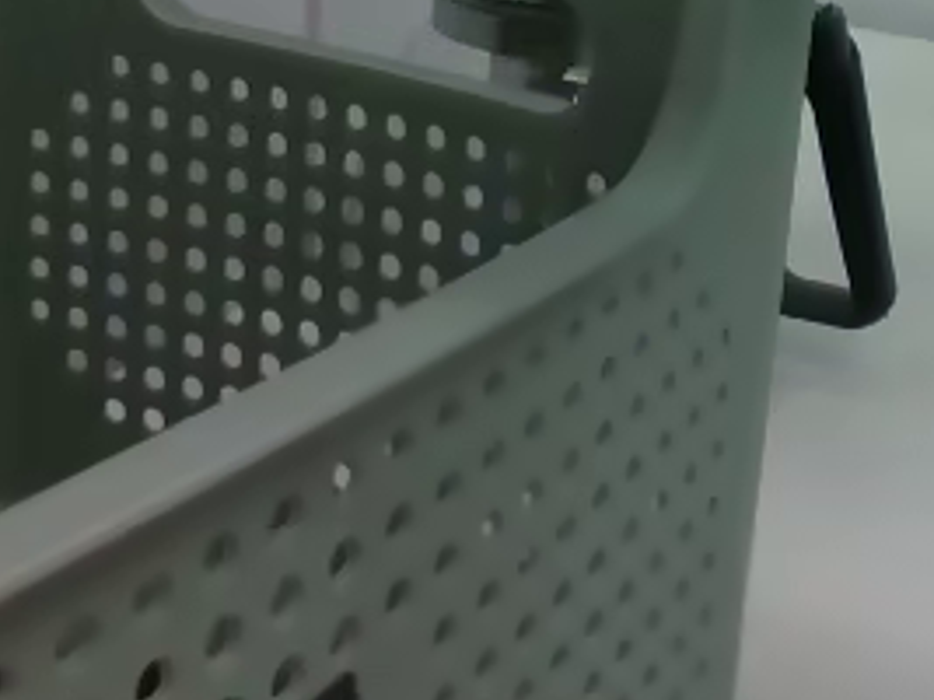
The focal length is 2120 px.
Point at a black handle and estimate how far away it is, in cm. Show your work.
Location: (834, 64)
Endpoints: (839, 12), (839, 327)
Apparent size = 327 − 12 = 315 px
Physical size ≈ 9.3 cm
Distance from the camera = focal length × physical size ÷ apparent size = 2120 × 9.3 ÷ 315 = 62.6 cm
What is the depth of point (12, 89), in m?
0.473
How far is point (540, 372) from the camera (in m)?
0.287
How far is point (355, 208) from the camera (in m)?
0.448
